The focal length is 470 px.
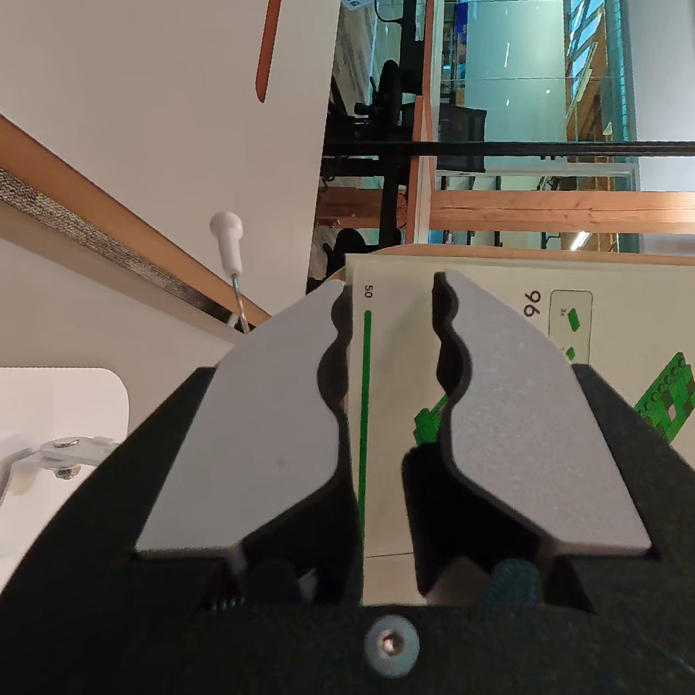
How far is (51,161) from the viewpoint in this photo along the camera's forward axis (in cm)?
19.8

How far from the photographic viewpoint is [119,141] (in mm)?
227

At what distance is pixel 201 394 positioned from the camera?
9.1 cm

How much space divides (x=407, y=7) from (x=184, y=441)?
7.702ft

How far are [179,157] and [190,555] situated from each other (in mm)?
258

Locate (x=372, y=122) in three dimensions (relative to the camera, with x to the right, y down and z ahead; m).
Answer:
(0.129, -1.062, 2.162)

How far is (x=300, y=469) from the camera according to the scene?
0.076 meters

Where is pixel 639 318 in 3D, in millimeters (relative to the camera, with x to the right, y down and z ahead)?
(108, -11, 163)

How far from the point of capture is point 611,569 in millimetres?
59

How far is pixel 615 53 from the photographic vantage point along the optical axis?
4161mm

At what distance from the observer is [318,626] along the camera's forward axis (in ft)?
0.177

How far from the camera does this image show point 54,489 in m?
0.265

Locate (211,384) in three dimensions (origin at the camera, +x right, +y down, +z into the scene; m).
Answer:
(-0.025, 0.006, 0.093)

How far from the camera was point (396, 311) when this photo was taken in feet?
0.508

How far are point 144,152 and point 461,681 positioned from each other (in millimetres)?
260
